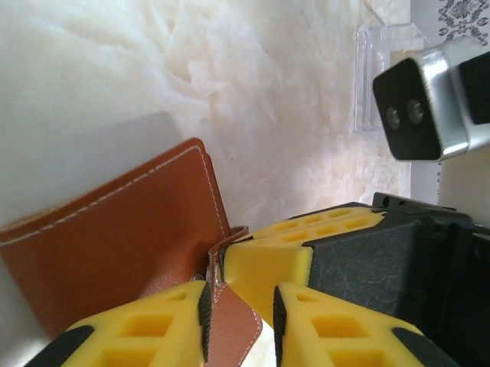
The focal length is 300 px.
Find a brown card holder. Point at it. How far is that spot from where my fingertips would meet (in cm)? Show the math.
Where the fingertips would meet: at (242, 295), depth ≈ 9.4 cm
Brown card holder: at (135, 238), depth ≈ 10.8 cm
Ahead = object depth - fingertip depth = 10.8 - 9.4 = 1.4 cm
Right of the fingertips ≈ -3.9 cm
Down from the fingertips ≈ -1.5 cm
Distance = √(ahead² + right² + down²) = √(1.4² + (-3.9)² + (-1.5)²) = 4.4 cm
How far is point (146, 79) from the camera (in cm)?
11.4
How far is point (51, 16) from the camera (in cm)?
8.8
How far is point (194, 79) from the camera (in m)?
0.13
